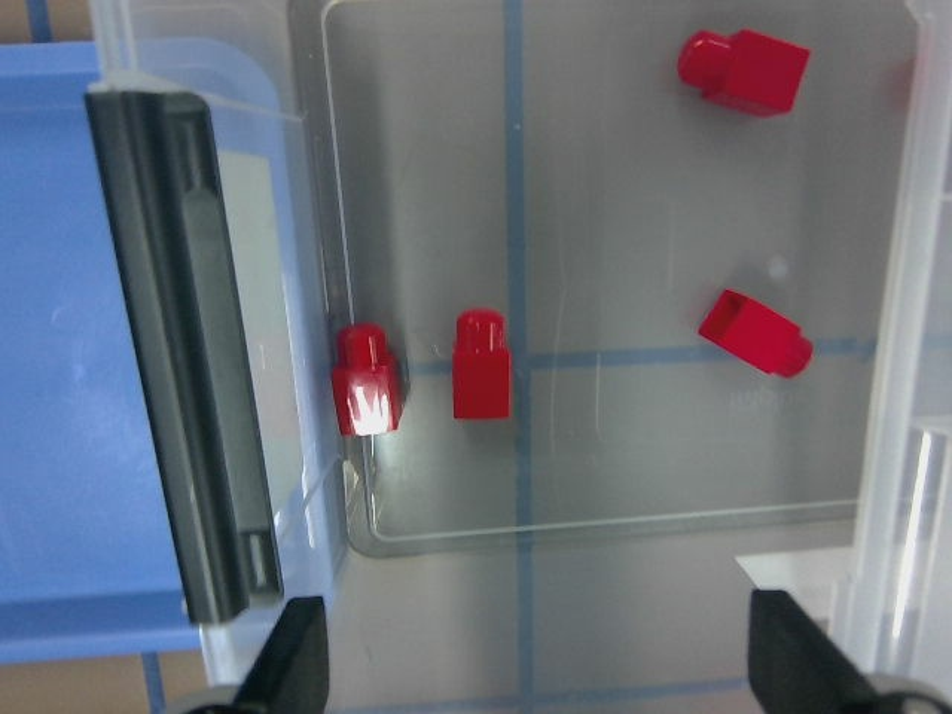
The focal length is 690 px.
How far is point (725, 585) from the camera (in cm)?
44.7
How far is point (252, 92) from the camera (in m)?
0.330
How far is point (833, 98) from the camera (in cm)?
37.7
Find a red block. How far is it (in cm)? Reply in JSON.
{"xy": [748, 70], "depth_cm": 33.8}
